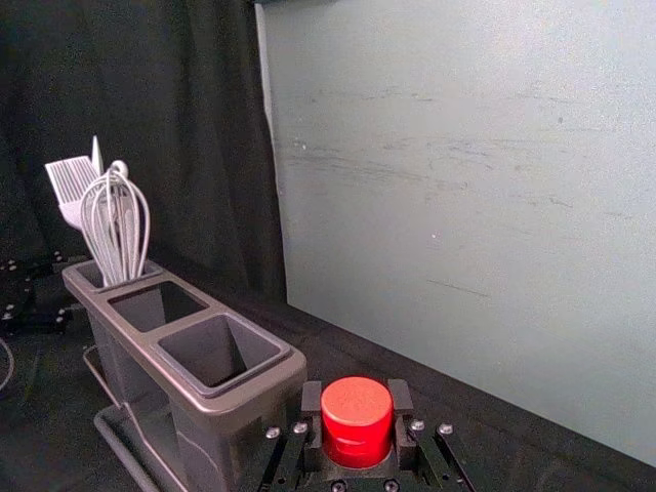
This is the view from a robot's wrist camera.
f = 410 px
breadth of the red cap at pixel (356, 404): 2.4 cm
